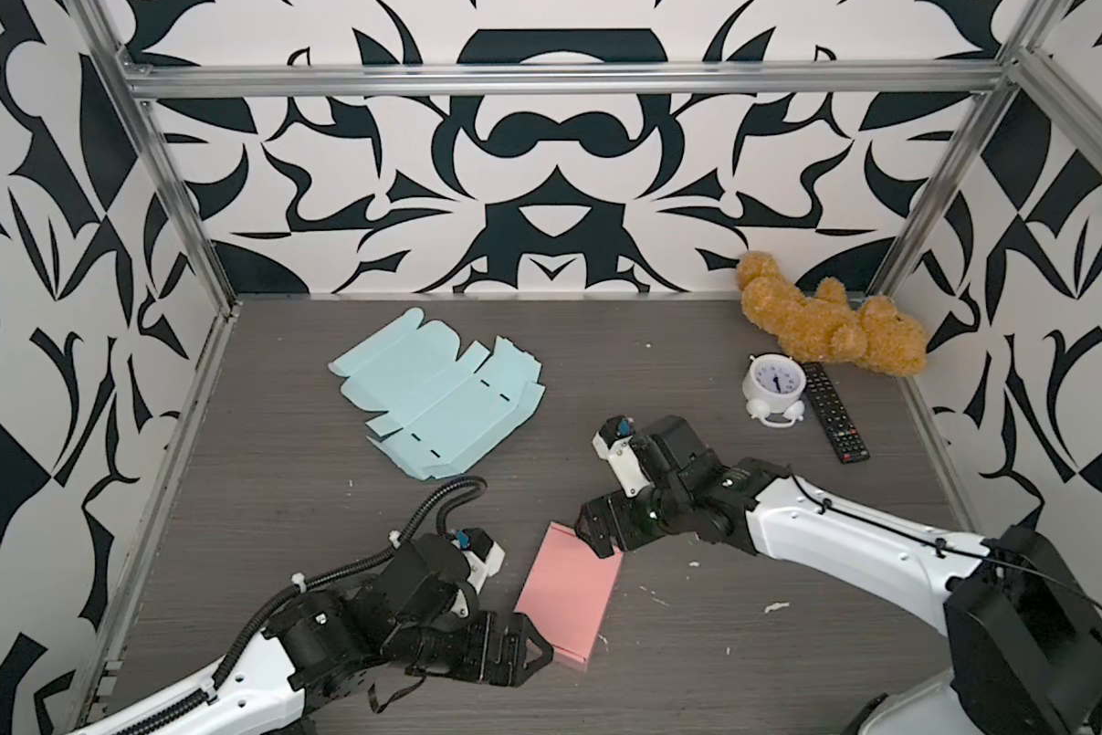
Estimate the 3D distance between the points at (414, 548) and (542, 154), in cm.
68.9
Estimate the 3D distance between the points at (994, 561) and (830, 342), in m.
0.618
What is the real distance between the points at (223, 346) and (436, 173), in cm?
48.5
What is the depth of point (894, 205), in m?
1.163
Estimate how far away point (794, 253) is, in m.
1.213
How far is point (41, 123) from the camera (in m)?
0.818
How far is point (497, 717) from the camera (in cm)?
81.0
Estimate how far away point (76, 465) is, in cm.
88.2
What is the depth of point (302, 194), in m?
1.119
